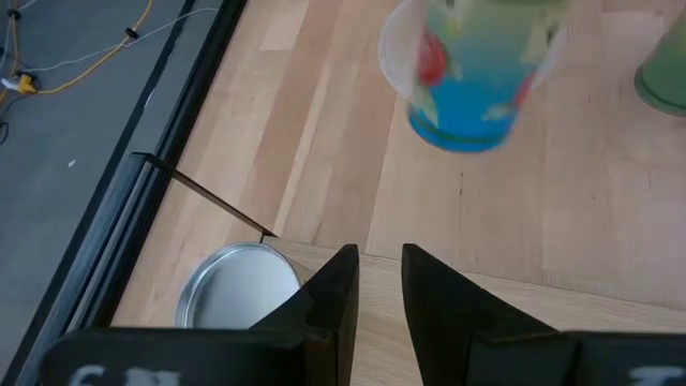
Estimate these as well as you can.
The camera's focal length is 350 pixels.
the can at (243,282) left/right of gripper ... left
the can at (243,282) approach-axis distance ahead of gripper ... 5.3 cm
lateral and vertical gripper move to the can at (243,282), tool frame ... left: 6.2 cm, down: 4.5 cm
